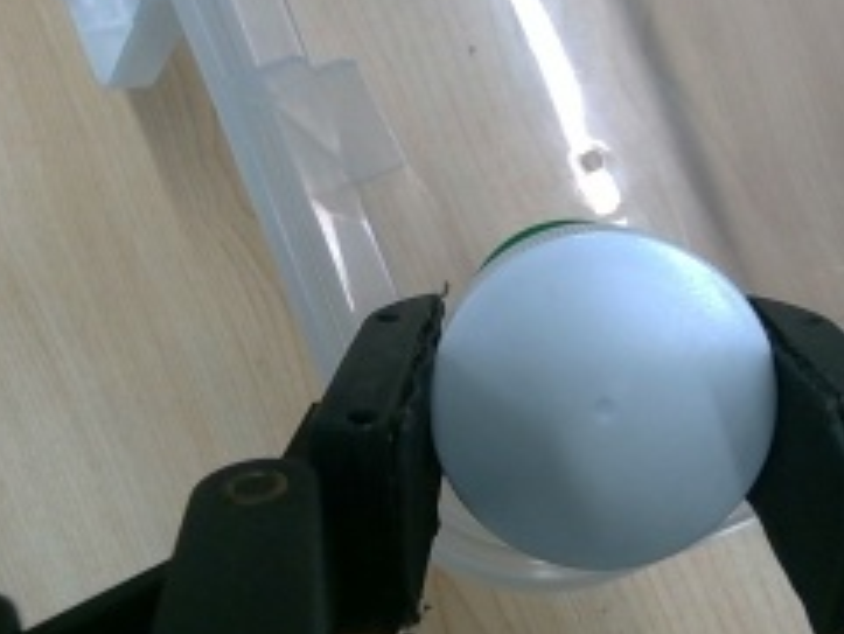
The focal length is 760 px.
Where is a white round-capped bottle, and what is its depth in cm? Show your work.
Location: (600, 397)
Edge pixels: (604, 225), (604, 569)
Apparent size = 569 - 225 = 344 px
Real size ≈ 3.9 cm
Distance from the camera = focal length × real size / apparent size = 760 × 3.9 / 344 = 8.6 cm
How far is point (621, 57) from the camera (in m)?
0.227
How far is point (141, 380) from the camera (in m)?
0.221
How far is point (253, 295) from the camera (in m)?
0.223
